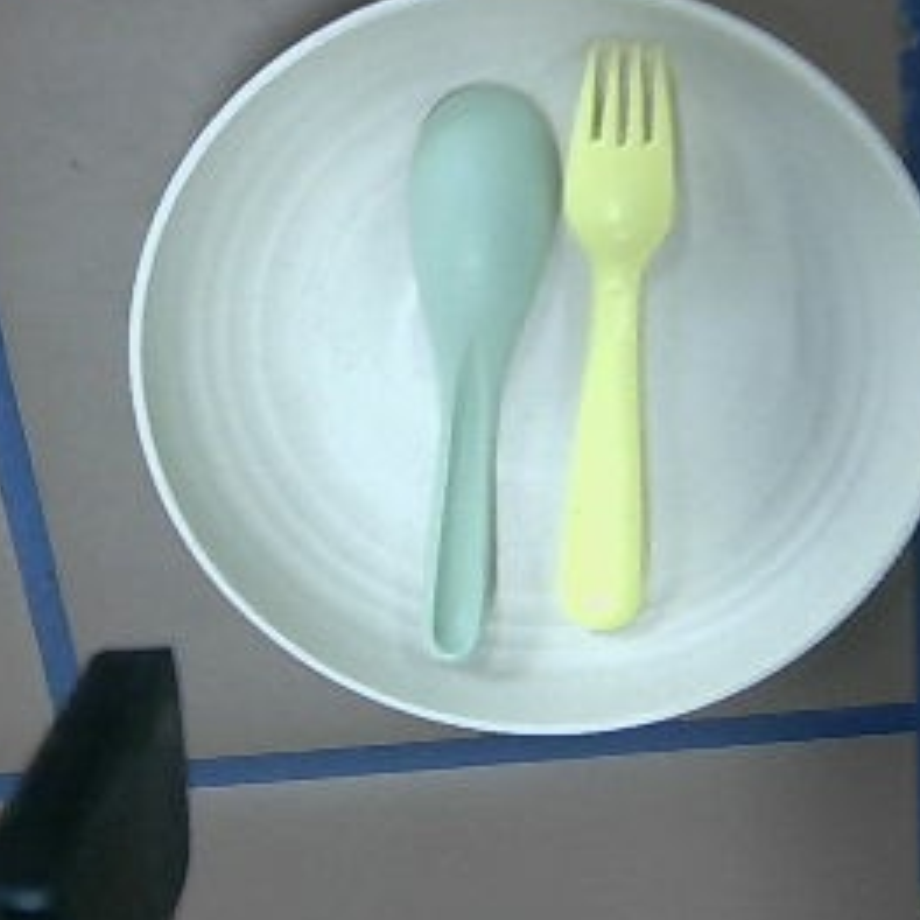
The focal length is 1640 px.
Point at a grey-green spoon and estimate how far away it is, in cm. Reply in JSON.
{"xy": [477, 330], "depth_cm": 40.4}
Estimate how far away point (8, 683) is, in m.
0.45
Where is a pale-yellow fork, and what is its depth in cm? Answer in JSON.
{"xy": [617, 397], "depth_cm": 40.8}
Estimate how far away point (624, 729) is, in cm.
45.5
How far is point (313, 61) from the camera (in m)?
0.38
